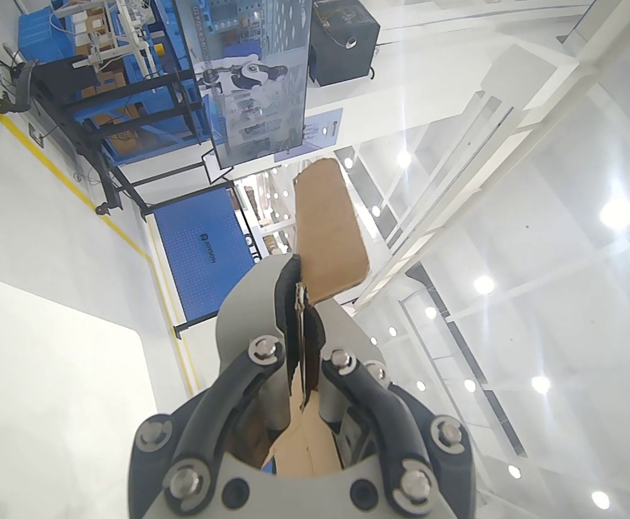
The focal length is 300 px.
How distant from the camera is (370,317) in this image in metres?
7.646

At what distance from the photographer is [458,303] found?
5418 millimetres

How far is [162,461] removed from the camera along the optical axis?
60 mm

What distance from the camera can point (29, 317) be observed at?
0.367m

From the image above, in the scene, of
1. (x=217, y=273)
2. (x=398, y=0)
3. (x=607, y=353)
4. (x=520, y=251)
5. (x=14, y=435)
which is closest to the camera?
(x=14, y=435)

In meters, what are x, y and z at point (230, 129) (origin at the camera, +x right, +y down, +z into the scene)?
(-0.646, -0.995, 2.326)

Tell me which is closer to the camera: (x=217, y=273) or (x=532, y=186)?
(x=217, y=273)

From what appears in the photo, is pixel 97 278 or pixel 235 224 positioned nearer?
pixel 97 278

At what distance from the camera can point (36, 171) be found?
153.9 centimetres

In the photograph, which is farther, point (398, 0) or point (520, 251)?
point (520, 251)

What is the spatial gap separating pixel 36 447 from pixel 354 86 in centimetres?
380.3

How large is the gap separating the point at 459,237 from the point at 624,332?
99.64 inches

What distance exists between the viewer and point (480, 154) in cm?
421.6

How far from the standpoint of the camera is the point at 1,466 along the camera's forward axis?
24.6 centimetres

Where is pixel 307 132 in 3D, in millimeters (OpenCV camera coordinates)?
(-91, -1435, 3503)

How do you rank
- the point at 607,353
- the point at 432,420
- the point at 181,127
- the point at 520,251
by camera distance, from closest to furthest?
the point at 432,420
the point at 181,127
the point at 607,353
the point at 520,251

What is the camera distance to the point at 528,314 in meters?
4.361

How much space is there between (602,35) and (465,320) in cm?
418.1

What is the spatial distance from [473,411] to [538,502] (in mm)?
1598

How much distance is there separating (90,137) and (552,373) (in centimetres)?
590.8

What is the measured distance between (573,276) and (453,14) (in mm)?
3538

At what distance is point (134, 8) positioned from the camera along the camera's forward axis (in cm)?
184.6

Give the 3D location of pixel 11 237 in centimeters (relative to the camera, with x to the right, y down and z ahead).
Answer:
(-129.3, -10.2, 117.7)
